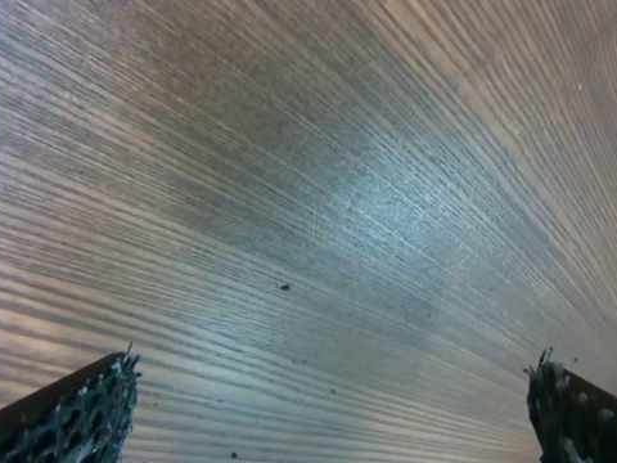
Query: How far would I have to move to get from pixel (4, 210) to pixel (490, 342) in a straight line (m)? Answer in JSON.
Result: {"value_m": 0.250}
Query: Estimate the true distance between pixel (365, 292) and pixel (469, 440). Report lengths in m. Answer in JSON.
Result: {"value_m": 0.228}
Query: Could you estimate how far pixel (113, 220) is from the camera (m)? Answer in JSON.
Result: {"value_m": 0.128}
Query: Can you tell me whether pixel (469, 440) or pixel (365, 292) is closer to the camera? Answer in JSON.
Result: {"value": "pixel (365, 292)"}
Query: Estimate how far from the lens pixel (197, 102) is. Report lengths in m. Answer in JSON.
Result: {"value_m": 0.118}
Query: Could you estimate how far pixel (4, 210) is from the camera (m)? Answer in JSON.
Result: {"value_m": 0.116}
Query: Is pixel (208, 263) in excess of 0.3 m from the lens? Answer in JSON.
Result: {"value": false}
